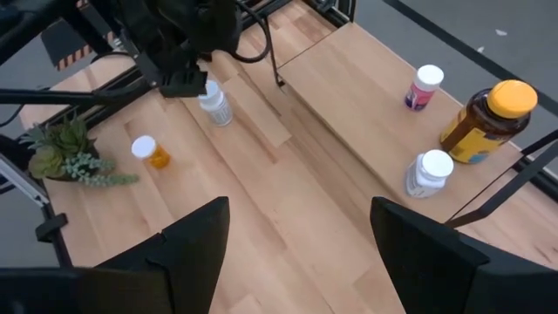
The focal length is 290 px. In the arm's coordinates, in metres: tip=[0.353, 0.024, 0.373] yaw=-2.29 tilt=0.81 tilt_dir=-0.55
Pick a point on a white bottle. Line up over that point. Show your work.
White bottle: at (429, 171)
Spot straight below the gripper: (322, 270)
Gap right in the picture ≈ 0.147 m
Gap up in the picture ≈ 0.111 m
Picture right, in the arm's axes = (cos(yaw), sin(yaw)) = (cos(-2.29), sin(-2.29)) = (-0.659, -0.752)
Picture up, in the arm's axes = (-sin(yaw), cos(yaw)) = (0.752, -0.659)
Move = gap right × picture right + gap up × picture up = 0.147 × (-0.659, -0.752) + 0.111 × (0.752, -0.659) = (-0.013, -0.184) m
Goal = tip + move = (0.353, 0.024) + (-0.013, -0.184) = (0.340, -0.160) m
Length of the move = √((-0.013)² + (-0.184)²) = 0.184 m
Lined up before the move (within 0.02 m)? 0.184 ≥ 0.02, so no
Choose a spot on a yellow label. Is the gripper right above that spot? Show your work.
Yellow label: at (479, 143)
Spot straight below the gripper: (322, 270)
Gap right in the picture ≈ 0.226 m
Gap up in the picture ≈ 0.154 m
Picture right, in the arm's axes = (cos(yaw), sin(yaw)) = (cos(-2.29), sin(-2.29)) = (-0.659, -0.752)
Picture up, in the arm's axes = (-sin(yaw), cos(yaw)) = (0.752, -0.659)
Move = gap right × picture right + gap up × picture up = 0.226 × (-0.659, -0.752) + 0.154 × (0.752, -0.659) = (-0.033, -0.271) m
Goal = tip + move = (0.353, 0.024) + (-0.033, -0.271) = (0.320, -0.247) m
Length of the move = √((-0.033)² + (-0.271)²) = 0.273 m
Lined up (within 0.02 m)? 0.273 ≥ 0.02, so no
